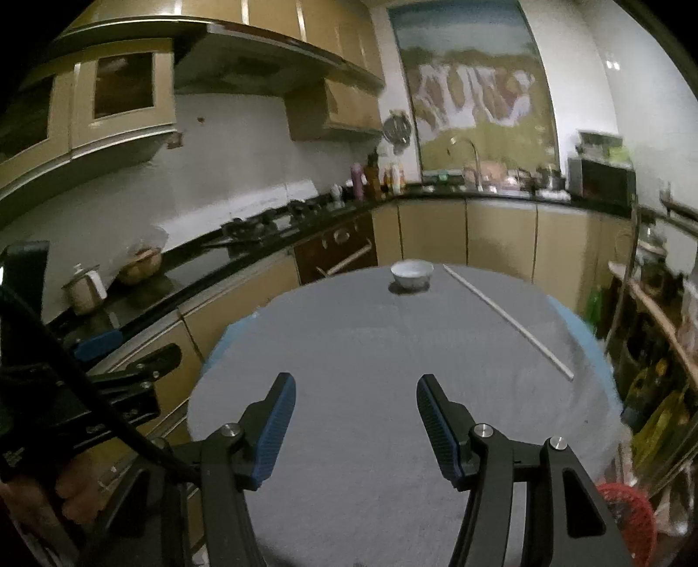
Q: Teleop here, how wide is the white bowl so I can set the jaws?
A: 11.1 cm wide.
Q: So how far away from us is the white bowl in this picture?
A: Looks like 75.5 cm.
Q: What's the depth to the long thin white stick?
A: Depth: 51.4 cm.
